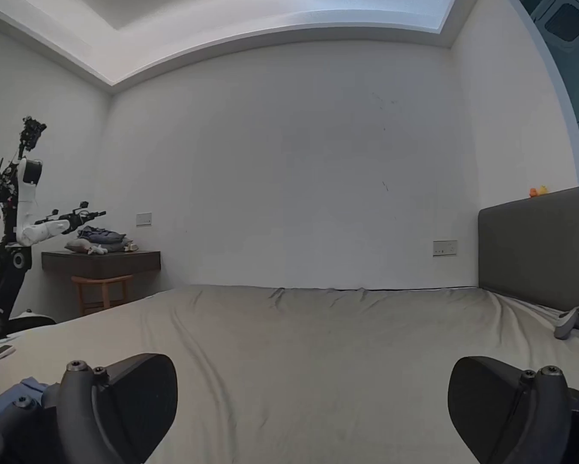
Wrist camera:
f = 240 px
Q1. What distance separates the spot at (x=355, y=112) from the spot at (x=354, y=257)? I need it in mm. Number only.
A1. 955

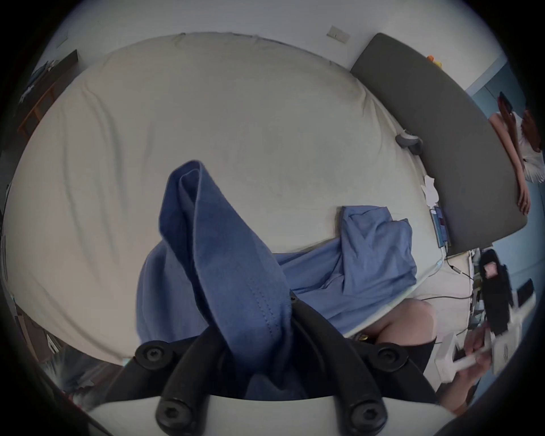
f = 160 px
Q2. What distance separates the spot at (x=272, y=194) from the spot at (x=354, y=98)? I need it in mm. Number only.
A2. 669

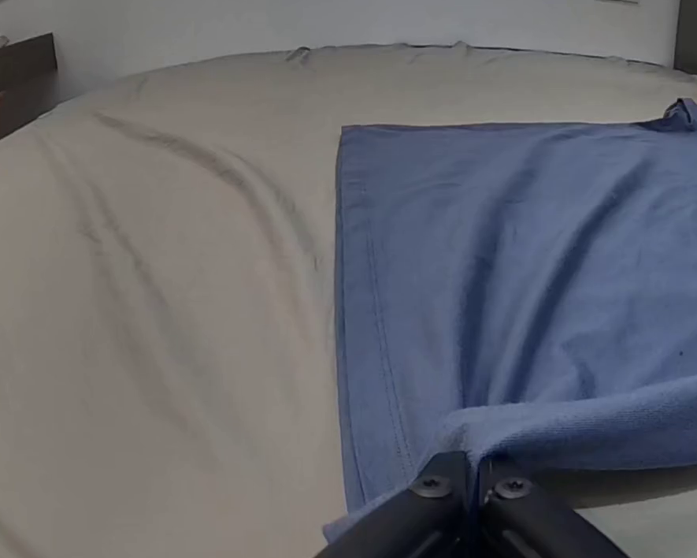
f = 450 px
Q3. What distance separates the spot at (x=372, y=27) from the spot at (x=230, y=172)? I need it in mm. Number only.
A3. 1084

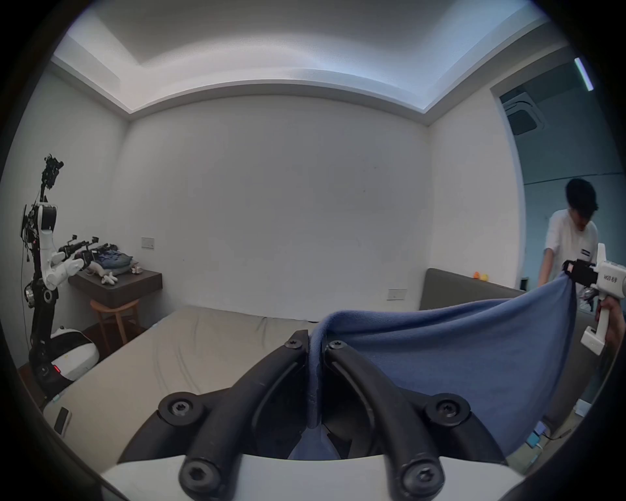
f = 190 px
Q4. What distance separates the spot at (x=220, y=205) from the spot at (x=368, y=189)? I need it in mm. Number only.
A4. 1121

